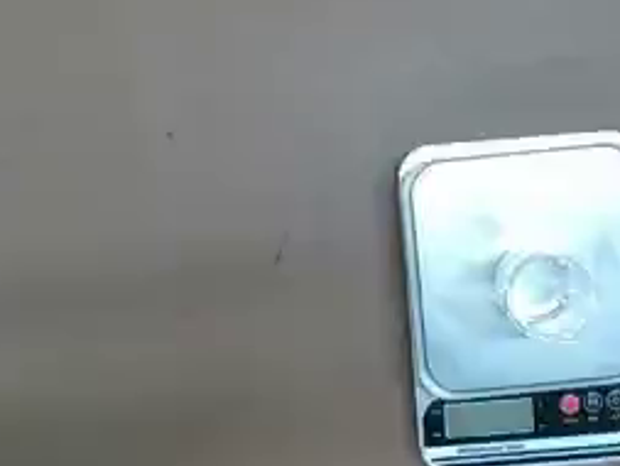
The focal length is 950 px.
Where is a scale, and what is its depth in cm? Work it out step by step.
Location: (525, 253)
Edges: (517, 140), (541, 463)
Span in pixels = sqrt((541 - 517)^2 + (463 - 140)^2) = 324 px
Physical span: about 20.3 cm
Distance from the camera = focal length * physical span / span in pixels = 950 * 20.3 / 324 = 59.5 cm
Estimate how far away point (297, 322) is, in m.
0.599
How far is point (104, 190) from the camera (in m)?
0.592
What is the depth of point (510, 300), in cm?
56.8
